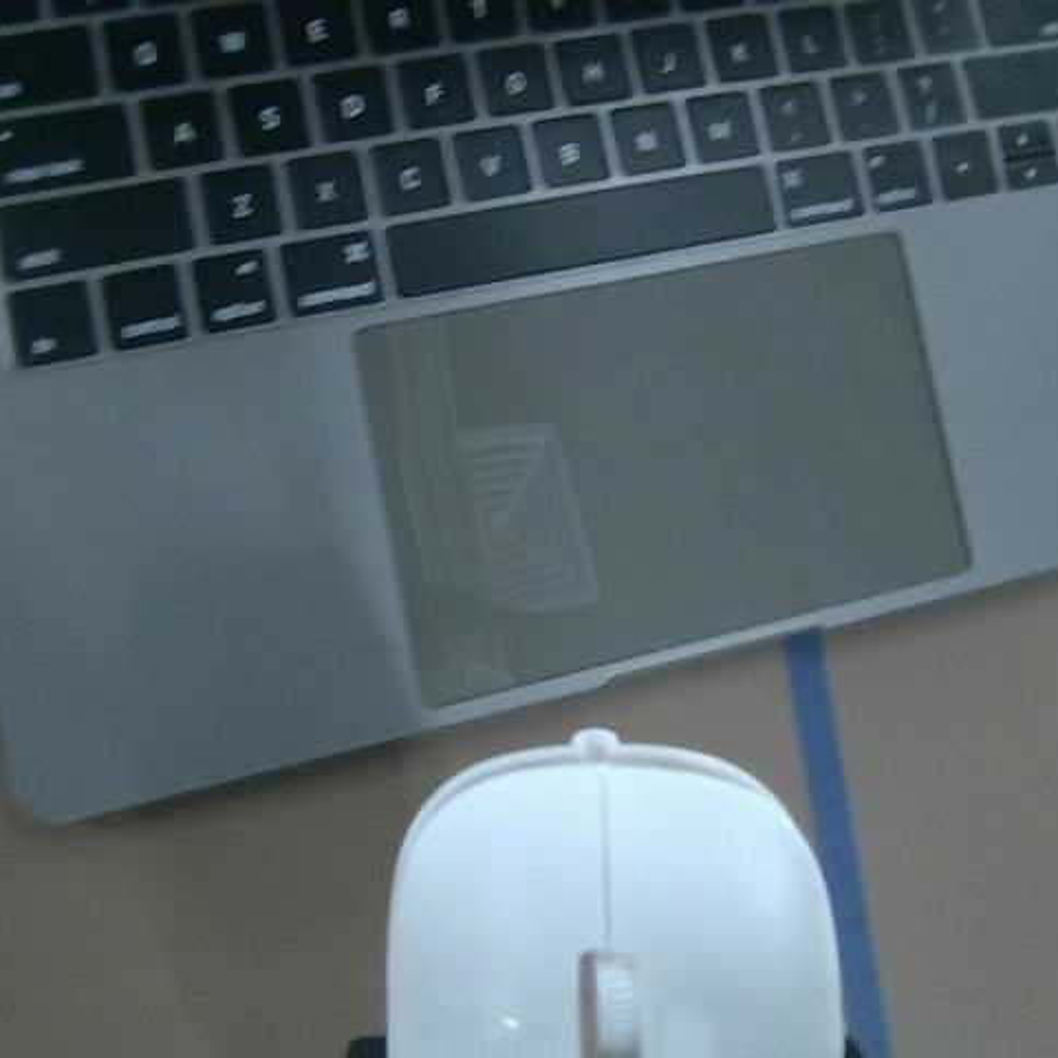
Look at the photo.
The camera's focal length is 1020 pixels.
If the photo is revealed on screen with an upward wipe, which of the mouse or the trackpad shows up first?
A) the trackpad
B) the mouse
B) the mouse
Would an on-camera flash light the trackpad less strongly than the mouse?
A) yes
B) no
A) yes
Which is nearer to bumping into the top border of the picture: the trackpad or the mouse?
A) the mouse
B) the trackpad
B) the trackpad
